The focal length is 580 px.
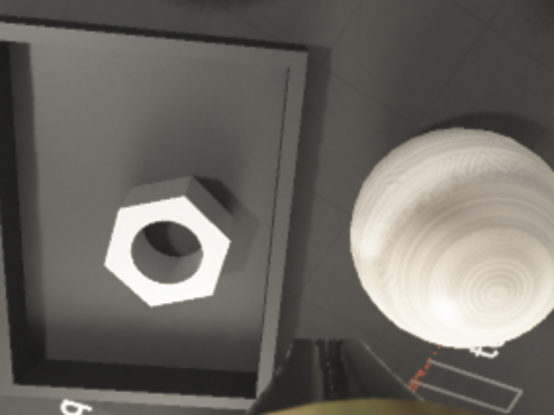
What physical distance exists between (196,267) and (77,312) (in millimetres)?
60

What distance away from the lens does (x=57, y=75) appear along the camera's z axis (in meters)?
0.197

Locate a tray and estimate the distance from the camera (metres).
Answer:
(79, 177), 0.212 metres

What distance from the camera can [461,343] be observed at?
0.565 ft

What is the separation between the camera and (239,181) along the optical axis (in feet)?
0.700

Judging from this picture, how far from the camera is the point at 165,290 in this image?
208mm

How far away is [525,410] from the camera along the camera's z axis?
0.867ft

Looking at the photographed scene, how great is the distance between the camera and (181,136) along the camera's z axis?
206 millimetres

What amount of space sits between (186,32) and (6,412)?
0.605 feet

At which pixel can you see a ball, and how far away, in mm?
(464, 237), 154 mm

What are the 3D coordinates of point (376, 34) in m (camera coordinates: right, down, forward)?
(0.034, -0.060, 0.196)

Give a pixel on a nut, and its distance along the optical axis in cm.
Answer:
[155,265], 21.6 cm

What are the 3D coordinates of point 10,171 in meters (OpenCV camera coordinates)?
(-0.094, -0.013, 0.205)

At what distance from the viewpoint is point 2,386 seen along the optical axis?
229 mm

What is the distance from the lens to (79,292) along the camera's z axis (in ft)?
0.758
